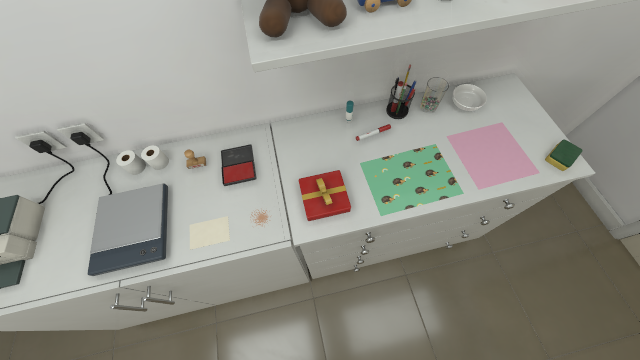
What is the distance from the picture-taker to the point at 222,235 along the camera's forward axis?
0.844m

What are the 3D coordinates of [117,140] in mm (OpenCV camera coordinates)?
(-695, -136, 952)

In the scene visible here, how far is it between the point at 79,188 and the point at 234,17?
2.570 ft

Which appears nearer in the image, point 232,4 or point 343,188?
point 232,4

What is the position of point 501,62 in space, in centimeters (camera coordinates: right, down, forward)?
(68.9, -44.6, 105.3)

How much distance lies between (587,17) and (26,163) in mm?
1991

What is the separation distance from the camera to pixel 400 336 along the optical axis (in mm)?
1430

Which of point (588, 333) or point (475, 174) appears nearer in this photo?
point (475, 174)

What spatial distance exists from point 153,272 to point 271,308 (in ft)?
2.813

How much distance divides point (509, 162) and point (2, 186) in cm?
172.9

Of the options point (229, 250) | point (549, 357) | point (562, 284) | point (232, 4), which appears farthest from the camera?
point (562, 284)

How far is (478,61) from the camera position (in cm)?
102.0

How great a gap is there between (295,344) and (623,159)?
2016mm

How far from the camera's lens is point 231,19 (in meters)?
0.692

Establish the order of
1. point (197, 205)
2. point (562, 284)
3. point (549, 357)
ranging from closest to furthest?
point (197, 205) < point (549, 357) < point (562, 284)

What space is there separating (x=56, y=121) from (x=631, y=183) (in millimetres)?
2560

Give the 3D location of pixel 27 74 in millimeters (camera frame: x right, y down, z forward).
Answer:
(-733, -264, 695)

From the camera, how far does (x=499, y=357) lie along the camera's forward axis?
1.373 meters

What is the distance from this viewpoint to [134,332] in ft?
4.863

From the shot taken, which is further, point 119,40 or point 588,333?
point 588,333

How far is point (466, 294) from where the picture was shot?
151.1 centimetres

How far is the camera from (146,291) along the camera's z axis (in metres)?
0.894

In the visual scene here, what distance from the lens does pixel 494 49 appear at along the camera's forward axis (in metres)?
0.986
